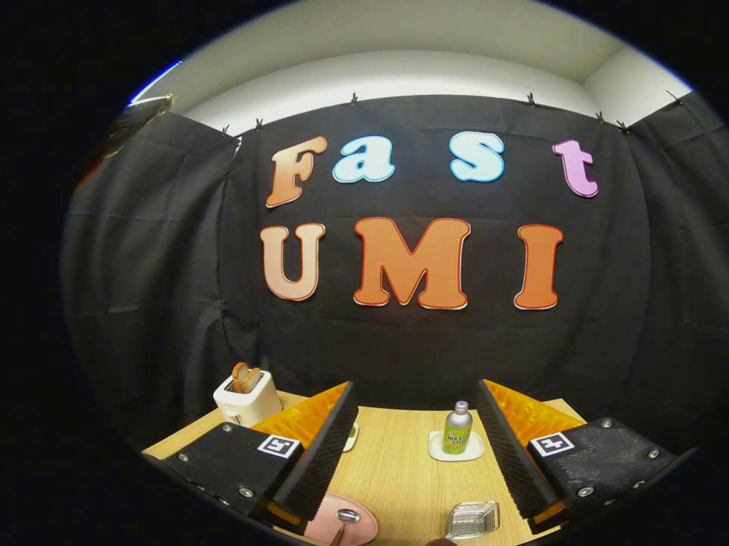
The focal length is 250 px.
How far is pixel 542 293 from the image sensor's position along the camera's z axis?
2.090ft

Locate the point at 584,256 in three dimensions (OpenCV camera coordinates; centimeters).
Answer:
(71.3, -7.4, 58.4)

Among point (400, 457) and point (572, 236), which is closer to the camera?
point (400, 457)

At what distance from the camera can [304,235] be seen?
2.849ft

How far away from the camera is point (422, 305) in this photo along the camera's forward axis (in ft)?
2.476

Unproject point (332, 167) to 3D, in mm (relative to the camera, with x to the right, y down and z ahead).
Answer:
(-134, -440, 841)

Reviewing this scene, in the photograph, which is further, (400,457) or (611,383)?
(611,383)

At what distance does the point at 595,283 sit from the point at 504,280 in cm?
35.9

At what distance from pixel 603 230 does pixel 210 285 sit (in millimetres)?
1578

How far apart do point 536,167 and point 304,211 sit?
0.838m

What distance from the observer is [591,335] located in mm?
574

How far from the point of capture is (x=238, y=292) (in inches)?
38.79

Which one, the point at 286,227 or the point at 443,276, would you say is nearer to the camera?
the point at 443,276

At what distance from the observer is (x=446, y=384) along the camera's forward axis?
74.2cm

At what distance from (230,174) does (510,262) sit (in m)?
1.281

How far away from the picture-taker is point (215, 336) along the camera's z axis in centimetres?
94.5

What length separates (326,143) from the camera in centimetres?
85.4

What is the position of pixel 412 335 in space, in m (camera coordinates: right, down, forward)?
(0.150, 0.232, 0.769)

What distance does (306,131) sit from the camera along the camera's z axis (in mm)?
886

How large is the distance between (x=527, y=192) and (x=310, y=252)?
76.9 centimetres

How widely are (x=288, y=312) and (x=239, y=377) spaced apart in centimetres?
39.3
